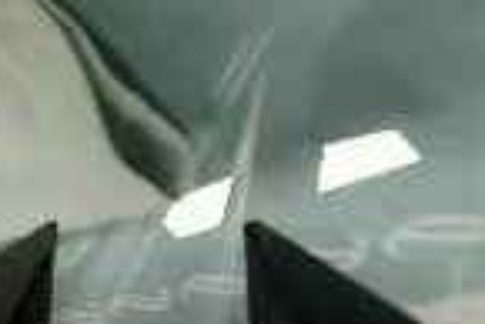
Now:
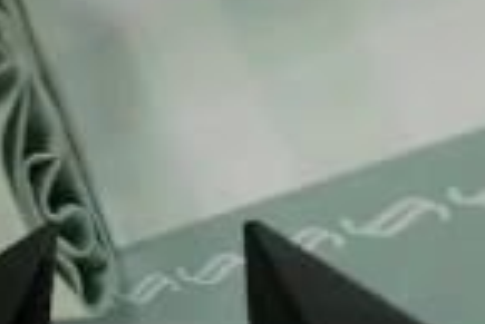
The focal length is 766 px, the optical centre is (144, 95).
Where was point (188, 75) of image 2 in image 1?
out of view
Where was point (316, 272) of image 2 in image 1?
on the gripper
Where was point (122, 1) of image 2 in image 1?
out of view
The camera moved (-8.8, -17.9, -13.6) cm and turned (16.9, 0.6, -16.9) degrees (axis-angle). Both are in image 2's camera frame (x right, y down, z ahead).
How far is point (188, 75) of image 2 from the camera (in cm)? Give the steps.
Same point in image 1: out of view, so can't triangulate
Estimated depth ~ 27.4 cm
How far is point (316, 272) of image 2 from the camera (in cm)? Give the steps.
Same point in image 1: it moves with the camera, so can't triangulate
Estimated depth ~ 15.9 cm
